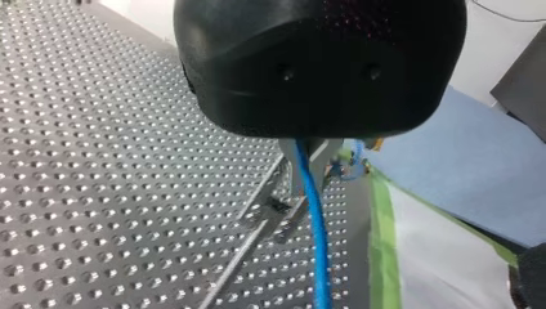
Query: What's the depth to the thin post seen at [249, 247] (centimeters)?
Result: Close to 23.6 centimeters.
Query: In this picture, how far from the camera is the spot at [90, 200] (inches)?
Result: 12.6 inches or so.
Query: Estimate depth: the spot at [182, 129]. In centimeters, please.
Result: About 47.0 centimeters from the camera.
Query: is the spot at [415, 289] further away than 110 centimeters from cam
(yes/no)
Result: No.
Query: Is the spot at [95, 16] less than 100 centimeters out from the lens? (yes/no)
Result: Yes.
